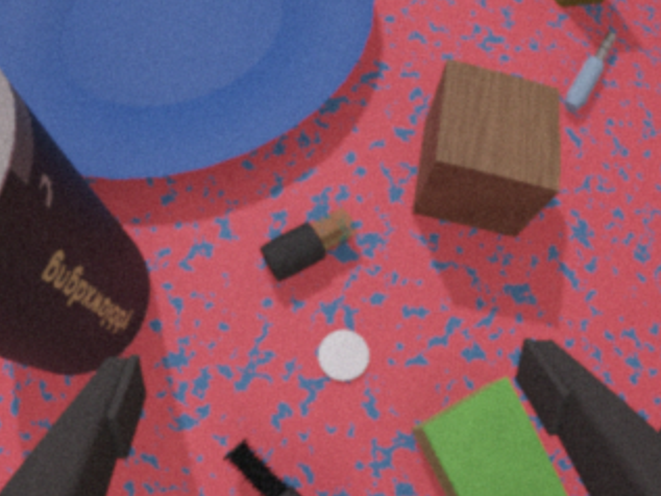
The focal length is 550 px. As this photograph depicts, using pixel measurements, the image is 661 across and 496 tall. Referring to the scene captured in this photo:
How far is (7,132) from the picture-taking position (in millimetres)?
96

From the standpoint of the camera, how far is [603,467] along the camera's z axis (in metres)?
0.080

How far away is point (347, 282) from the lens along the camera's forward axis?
213 mm

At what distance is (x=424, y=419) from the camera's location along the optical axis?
0.645 ft

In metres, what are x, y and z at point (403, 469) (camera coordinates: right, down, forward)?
(0.028, 0.081, 0.190)

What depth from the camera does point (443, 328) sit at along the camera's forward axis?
0.685ft

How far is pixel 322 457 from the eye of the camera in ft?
0.624

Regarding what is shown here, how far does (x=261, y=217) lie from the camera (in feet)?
0.722

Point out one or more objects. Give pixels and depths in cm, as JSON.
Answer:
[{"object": "plug", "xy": [307, 244], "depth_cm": 20.2}, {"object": "block", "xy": [491, 465], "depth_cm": 17.3}, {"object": "coin", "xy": [343, 355], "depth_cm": 20.1}]

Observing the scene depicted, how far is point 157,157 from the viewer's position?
21.1 cm
